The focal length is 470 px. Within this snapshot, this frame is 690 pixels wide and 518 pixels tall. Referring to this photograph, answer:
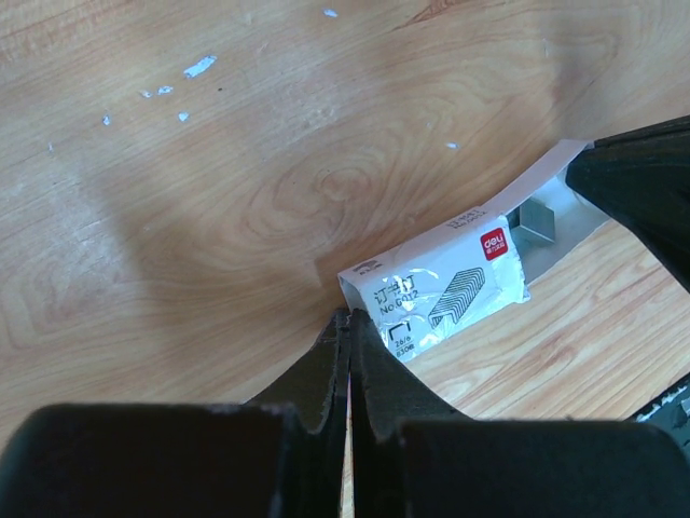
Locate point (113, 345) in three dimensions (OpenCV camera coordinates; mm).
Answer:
(-65, 24, 131)

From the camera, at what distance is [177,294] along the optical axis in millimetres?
133

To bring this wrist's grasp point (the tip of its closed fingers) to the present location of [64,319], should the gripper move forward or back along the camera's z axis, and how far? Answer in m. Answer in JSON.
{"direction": "back", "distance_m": 0.024}

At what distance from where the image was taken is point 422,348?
142 mm

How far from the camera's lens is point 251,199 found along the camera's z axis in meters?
0.13

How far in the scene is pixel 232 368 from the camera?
0.14 meters

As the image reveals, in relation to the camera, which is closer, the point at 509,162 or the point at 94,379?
the point at 94,379

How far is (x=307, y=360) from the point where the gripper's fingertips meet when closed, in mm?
50

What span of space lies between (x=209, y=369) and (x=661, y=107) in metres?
0.19

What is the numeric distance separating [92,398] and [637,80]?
21.2 cm

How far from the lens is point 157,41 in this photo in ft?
0.38

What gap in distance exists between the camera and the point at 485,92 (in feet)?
0.49

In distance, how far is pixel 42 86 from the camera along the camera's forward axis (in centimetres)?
11.0

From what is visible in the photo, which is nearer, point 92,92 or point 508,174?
point 92,92

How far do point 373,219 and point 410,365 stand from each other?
5.6 centimetres

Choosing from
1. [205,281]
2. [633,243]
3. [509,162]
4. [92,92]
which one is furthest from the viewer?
[633,243]

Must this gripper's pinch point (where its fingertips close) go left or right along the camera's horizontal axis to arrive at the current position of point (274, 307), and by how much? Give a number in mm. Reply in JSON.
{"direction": "left", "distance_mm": 23}

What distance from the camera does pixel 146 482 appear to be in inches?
1.22

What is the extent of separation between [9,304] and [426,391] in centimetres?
10.8

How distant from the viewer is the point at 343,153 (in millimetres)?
139

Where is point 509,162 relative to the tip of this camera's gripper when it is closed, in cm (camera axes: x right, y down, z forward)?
(5.5, -5.2, 1.0)

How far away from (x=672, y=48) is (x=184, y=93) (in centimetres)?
17.4

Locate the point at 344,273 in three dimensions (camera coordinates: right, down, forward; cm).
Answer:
(0.0, 0.4, 14.2)

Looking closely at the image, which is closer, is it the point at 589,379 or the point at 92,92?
the point at 92,92

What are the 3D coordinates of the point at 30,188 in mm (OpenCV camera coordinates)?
(-77, -17, 115)

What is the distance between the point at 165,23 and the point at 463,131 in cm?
9.1

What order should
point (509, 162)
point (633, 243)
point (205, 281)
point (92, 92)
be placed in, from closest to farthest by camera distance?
1. point (92, 92)
2. point (205, 281)
3. point (509, 162)
4. point (633, 243)
